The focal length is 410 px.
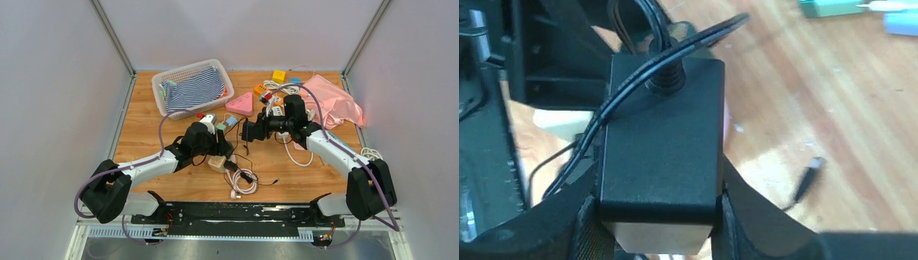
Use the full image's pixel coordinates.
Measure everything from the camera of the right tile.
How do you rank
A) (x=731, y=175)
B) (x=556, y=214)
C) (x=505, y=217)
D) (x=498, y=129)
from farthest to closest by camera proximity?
1. (x=498, y=129)
2. (x=505, y=217)
3. (x=731, y=175)
4. (x=556, y=214)

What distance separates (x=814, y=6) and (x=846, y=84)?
60 millimetres

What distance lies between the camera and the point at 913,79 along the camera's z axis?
10.80 inches

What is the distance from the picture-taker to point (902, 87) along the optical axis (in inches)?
10.88

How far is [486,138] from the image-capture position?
441 millimetres

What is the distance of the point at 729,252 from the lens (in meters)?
0.082

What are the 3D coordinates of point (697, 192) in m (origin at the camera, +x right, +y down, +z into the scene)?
(0.002, 0.015, 0.099)

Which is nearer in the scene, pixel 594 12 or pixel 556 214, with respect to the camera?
pixel 556 214

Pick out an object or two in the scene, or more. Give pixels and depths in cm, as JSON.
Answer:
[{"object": "black plug", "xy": [663, 130], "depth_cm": 10.4}]

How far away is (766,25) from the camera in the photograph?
0.330 m

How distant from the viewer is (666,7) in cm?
37.8

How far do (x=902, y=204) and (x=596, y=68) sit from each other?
0.668 ft

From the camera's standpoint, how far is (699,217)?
9.9cm

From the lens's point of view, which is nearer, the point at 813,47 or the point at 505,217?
the point at 813,47

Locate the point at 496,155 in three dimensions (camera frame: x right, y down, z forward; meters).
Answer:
(-0.201, 0.026, 0.429)

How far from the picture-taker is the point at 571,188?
10.4cm

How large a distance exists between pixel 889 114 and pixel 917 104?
0.018 m
